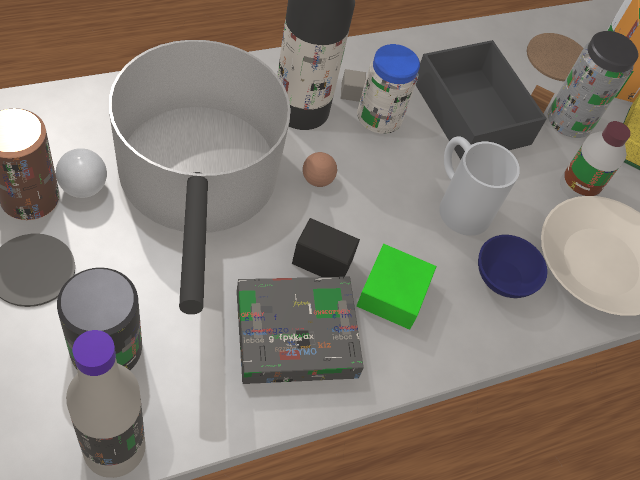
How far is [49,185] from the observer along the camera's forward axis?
87.9 cm

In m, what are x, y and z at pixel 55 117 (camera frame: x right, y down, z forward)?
(-0.329, -0.152, 0.991)

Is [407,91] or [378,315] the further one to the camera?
[407,91]

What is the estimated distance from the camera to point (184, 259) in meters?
0.76

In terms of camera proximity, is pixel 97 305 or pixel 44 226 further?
pixel 44 226

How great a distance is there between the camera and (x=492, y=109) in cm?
110.6

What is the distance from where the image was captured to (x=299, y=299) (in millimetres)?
869

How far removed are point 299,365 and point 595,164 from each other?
452mm

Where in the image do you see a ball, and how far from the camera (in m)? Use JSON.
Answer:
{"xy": [81, 173], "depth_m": 0.891}

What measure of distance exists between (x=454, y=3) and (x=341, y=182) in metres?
1.55

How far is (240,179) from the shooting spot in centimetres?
86.1

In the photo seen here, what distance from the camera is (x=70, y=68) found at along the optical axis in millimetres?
2016

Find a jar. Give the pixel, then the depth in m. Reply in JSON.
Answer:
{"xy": [592, 83], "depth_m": 1.015}

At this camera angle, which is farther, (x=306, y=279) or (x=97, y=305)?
(x=306, y=279)

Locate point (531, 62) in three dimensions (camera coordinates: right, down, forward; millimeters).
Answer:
(311, -261, 1172)

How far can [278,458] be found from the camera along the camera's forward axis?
156.0 cm

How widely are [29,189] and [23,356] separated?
0.18m

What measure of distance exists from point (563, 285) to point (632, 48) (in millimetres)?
320

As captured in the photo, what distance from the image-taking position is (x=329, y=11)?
87.9cm
